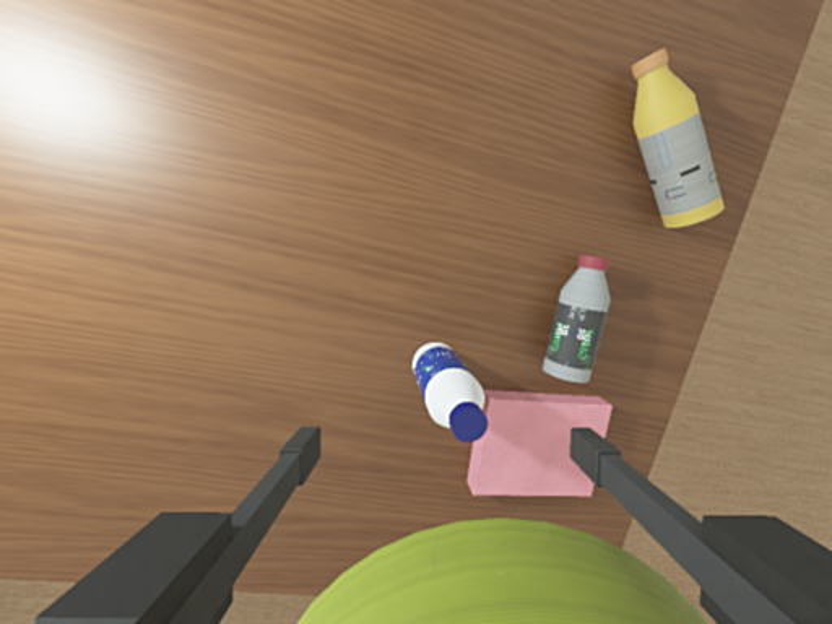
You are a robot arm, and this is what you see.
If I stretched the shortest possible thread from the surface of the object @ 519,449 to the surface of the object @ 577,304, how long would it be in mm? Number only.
35
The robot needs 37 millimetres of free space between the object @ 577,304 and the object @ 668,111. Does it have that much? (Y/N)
Y.
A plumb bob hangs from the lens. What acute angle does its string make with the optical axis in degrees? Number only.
14
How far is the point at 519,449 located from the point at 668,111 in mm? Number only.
390
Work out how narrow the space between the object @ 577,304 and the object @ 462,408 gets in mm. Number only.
98
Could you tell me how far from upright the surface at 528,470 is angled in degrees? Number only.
90
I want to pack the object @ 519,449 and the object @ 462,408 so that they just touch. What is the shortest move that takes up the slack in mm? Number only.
42
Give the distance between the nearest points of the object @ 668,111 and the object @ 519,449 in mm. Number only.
217
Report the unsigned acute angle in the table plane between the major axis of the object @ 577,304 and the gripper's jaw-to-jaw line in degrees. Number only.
80
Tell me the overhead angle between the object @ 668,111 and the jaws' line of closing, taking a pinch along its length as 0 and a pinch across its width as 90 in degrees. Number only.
63
